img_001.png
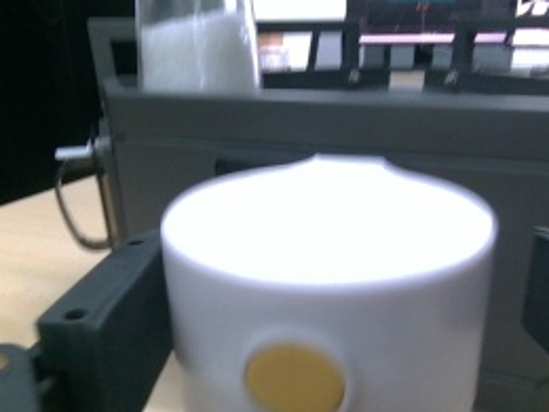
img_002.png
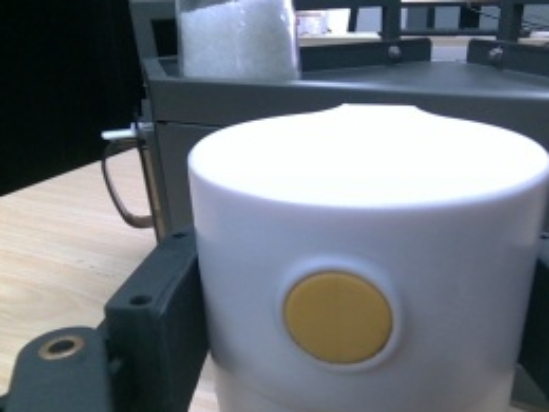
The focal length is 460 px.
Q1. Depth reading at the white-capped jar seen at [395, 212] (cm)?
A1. roughly 5.6 cm

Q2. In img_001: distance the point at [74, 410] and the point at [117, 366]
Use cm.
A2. roughly 0.9 cm

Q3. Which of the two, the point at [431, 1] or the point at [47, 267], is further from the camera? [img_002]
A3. the point at [431, 1]

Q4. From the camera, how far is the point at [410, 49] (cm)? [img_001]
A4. roughly 183.9 cm

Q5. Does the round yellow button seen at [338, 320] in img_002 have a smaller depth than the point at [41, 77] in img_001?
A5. yes

